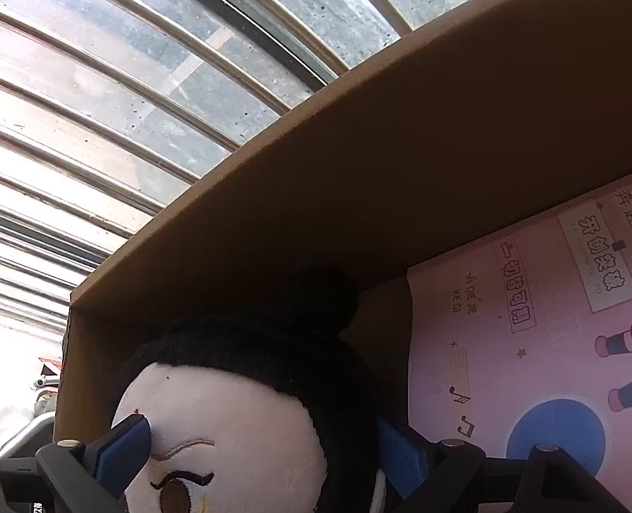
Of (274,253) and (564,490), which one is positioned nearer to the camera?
(564,490)

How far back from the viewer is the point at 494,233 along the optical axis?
0.185 meters

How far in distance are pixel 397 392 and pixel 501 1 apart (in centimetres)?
15.2

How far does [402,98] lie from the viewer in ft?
0.461

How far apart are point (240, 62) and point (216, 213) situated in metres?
0.453

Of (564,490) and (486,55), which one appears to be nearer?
(564,490)

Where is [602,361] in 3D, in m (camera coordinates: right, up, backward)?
(0.094, -0.029, -0.117)

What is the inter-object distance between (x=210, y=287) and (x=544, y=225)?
0.163 m

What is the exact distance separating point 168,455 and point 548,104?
0.177m

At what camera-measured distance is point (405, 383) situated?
0.173 metres

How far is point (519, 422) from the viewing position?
125 mm

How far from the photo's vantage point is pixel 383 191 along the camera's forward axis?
17.6 centimetres

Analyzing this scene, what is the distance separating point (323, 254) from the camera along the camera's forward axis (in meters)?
0.206

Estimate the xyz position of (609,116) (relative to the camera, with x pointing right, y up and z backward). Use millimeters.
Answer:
(117, 59, -139)

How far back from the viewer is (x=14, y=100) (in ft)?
1.833

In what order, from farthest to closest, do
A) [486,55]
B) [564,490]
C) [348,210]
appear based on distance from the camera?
[348,210] > [486,55] > [564,490]

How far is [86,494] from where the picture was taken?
62 mm
